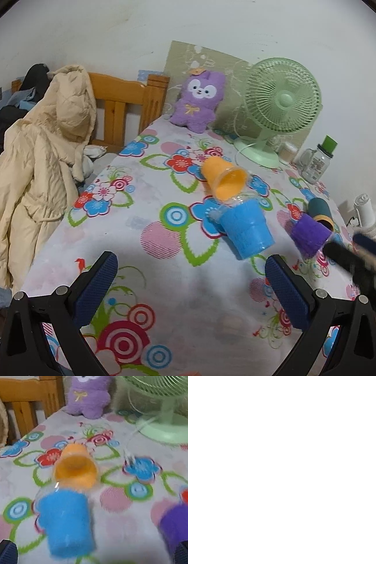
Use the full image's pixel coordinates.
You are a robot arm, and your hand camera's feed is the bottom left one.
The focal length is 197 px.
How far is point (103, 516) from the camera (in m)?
0.290
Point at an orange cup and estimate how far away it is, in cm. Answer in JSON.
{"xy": [76, 467], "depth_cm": 34.6}
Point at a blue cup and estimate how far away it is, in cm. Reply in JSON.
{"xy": [67, 524], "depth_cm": 21.9}
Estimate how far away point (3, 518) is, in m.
0.291
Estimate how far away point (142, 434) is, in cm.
47.1
